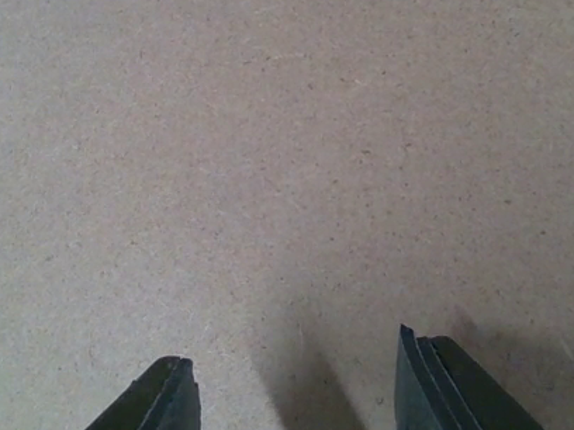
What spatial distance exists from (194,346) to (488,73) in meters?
0.079

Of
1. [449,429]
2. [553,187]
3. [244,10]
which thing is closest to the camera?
[449,429]

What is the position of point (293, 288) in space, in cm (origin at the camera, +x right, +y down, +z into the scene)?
(0.1, 1.4, 11.9)

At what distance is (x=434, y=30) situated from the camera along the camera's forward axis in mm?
114

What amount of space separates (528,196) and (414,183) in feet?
0.065

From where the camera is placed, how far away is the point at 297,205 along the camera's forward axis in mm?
121

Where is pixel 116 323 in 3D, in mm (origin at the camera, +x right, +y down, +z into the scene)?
(-37, 24, 133)

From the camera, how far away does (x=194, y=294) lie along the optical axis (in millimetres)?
127

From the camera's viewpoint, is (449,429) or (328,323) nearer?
(449,429)

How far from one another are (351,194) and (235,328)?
0.035m

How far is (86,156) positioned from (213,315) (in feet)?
0.169

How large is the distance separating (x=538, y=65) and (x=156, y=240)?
8.5 centimetres

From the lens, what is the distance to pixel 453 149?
109 millimetres

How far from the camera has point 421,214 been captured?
4.33 inches

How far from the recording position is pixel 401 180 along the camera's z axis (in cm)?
11.2

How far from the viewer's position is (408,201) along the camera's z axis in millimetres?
111

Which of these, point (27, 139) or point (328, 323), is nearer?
point (328, 323)

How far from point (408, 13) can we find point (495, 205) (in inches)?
1.64

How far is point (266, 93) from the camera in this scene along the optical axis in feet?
0.417

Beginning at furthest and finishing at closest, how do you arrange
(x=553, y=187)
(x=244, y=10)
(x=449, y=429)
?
1. (x=244, y=10)
2. (x=553, y=187)
3. (x=449, y=429)

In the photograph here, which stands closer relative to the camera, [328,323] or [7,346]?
[328,323]

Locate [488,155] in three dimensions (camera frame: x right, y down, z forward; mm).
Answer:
(36, -11, 107)

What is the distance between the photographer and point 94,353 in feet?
0.441
